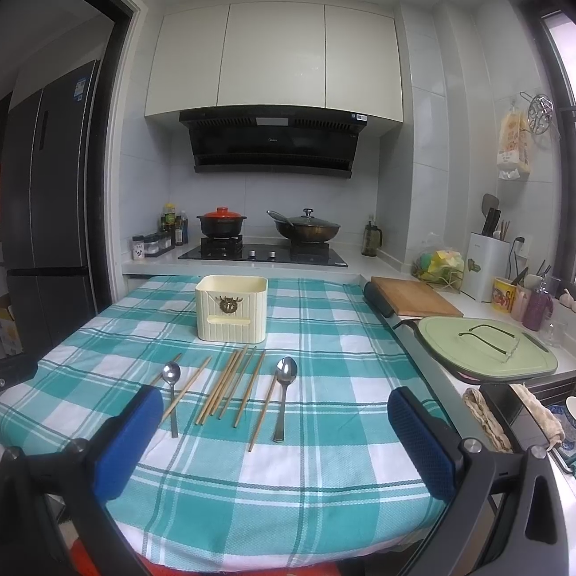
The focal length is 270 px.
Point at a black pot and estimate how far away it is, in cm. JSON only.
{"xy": [223, 222], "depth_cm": 122.2}
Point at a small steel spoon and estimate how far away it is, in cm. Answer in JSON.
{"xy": [287, 368], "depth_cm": 50.2}
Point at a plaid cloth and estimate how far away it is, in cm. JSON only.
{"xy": [341, 491], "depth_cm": 27.4}
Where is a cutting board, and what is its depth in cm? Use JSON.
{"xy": [408, 296], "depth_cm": 73.5}
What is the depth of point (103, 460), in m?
0.061
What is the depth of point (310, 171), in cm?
136.1
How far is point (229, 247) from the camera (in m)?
1.282
